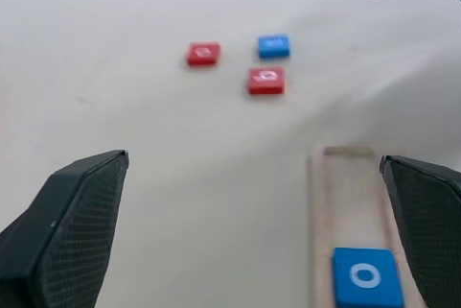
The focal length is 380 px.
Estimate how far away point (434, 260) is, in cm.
7.8
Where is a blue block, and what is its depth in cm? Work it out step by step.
Position in the image: (367, 283)
Edge pixels: (334, 280), (399, 280)
Span in pixels = 399 − 334 = 65 px
True span ≈ 3.1 cm
Distance = focal length × true span ÷ span in pixels = 380 × 3.1 ÷ 65 = 18.1 cm
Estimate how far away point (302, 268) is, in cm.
20.1
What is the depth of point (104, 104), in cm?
34.5
